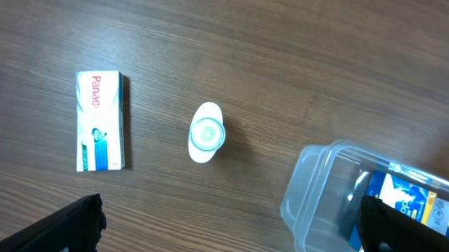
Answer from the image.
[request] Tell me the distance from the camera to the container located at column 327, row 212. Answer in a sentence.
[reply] I'd estimate 36.9 centimeters.
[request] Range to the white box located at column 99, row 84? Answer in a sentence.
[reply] The camera is 31.6 centimeters from the white box located at column 99, row 84.
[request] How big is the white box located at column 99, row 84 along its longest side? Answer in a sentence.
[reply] I'd say 11.8 centimeters.
